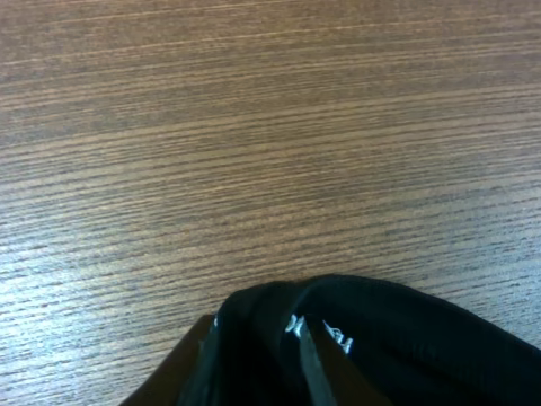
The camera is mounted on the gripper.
Query: What distance separates the point at 240,84 from the camera?
A. 0.24 meters B. 0.15 meters
Result: B
Query: Can you tell how far the point at 482,153 is from the camera?
A. 0.52 meters B. 0.28 meters C. 0.15 meters
Result: C
Query: Kindly provide the distance between the point at 175,41 and the point at 30,182.
A. 0.13 meters B. 0.08 meters
Result: B
Query: Give me the direct distance from the point at 232,212 to the point at 34,29.
A. 0.22 meters B. 0.15 meters C. 0.11 meters
Result: C
